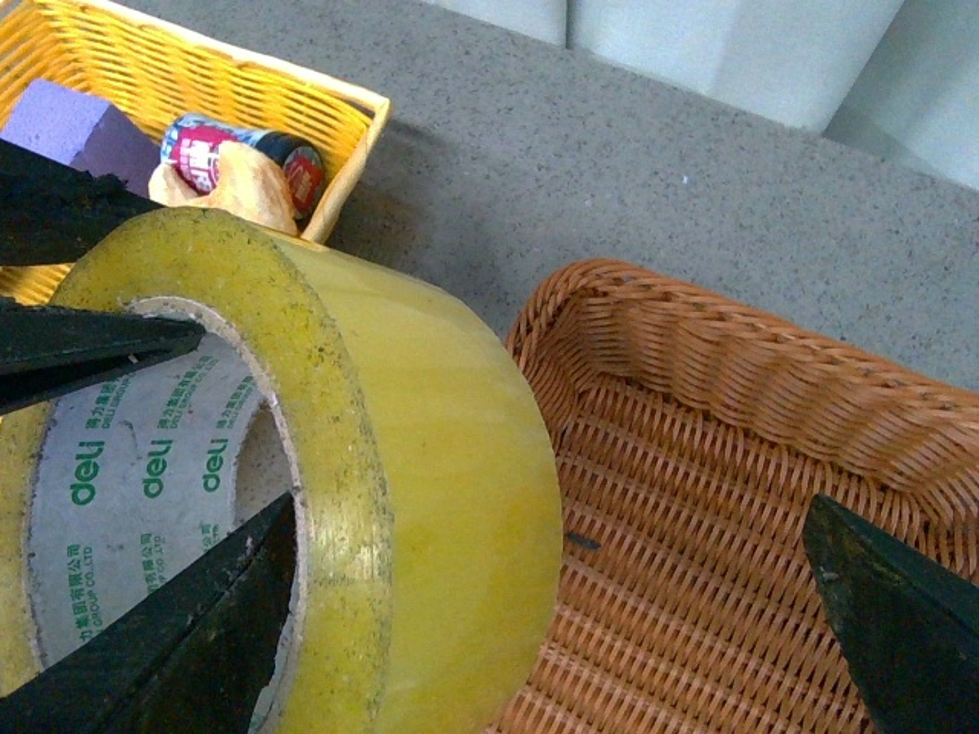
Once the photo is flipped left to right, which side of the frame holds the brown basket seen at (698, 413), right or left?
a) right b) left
b
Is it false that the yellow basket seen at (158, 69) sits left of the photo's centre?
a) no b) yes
a
